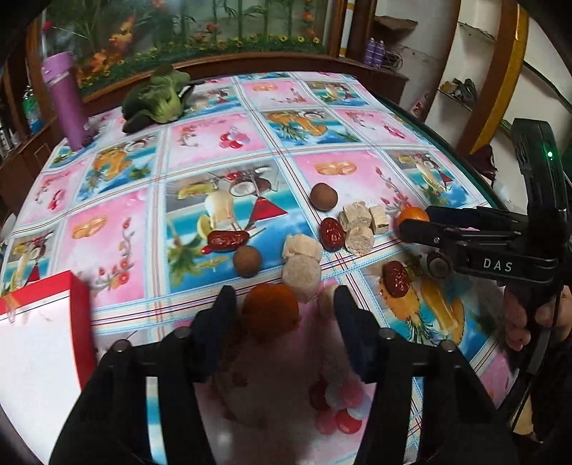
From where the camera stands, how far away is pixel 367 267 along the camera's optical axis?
0.163 meters

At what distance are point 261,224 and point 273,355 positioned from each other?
0.103 m

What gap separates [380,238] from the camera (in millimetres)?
181

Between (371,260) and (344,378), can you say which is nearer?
(344,378)

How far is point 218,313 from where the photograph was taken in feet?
0.302

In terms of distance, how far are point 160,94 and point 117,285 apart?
0.275 metres

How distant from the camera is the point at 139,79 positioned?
682mm

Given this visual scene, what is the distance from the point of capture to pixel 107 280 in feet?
0.442

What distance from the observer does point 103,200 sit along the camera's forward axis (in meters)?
0.183

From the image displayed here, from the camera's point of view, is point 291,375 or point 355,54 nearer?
point 291,375

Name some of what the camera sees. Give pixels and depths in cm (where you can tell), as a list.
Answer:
- purple bottle (66, 100)
- leafy green vegetable (157, 97): 23.7 cm

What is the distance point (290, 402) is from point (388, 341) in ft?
0.251

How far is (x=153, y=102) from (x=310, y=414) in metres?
0.398

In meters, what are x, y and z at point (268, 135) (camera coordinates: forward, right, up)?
(0.264, -0.020, 0.130)

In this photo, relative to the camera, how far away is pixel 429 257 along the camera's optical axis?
17.4 cm

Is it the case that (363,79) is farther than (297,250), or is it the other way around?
(363,79)

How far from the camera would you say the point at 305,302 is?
139 millimetres

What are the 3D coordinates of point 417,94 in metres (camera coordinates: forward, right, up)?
(1.071, 0.918, 0.976)
